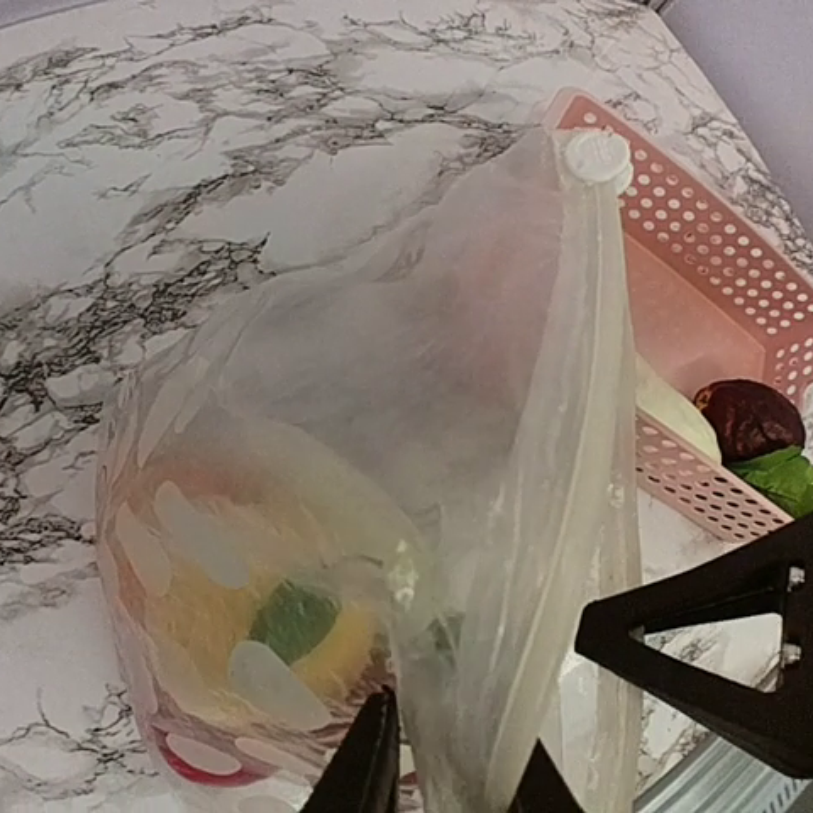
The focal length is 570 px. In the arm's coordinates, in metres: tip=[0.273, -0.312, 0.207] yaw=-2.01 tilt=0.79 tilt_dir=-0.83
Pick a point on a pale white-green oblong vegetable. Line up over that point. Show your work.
Pale white-green oblong vegetable: at (656, 397)
Going straight down, the gripper lands at: (304, 630)
Offset right in the image ≈ 0.194 m
Offset up in the image ≈ 0.126 m
Image right, in the arm's axes = (cos(yaw), sin(yaw)) = (cos(-2.01), sin(-2.01)) = (-0.425, -0.905)
Image up, in the arm's axes = (-sin(yaw), cos(yaw)) = (0.905, -0.425)
Move = offset right × image right + offset up × image up = 0.194 × (-0.425, -0.905) + 0.126 × (0.905, -0.425) = (0.032, -0.229) m
Target = tip + move = (0.273, -0.312) + (0.032, -0.229) = (0.305, -0.541) m
Distance to move = √(0.032² + (-0.229)²) = 0.231 m
Lined up to begin with (within 0.02 m)? 0.231 ≥ 0.02, so no
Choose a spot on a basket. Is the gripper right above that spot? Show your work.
Basket: at (724, 309)
Going straight down, the gripper lands at: (304, 630)
Offset right in the image ≈ 0.331 m
Offset up in the image ≈ 0.234 m
Image right, in the arm's axes = (cos(yaw), sin(yaw)) = (cos(-2.01), sin(-2.01)) = (-0.425, -0.905)
Image up, in the arm's axes = (-sin(yaw), cos(yaw)) = (0.905, -0.425)
Move = offset right × image right + offset up × image up = 0.331 × (-0.425, -0.905) + 0.234 × (0.905, -0.425) = (0.071, -0.399) m
Target = tip + move = (0.273, -0.312) + (0.071, -0.399) = (0.344, -0.711) m
Distance to move = √(0.071² + (-0.399)²) = 0.405 m
Lined up (within 0.02 m)? 0.405 ≥ 0.02, so no
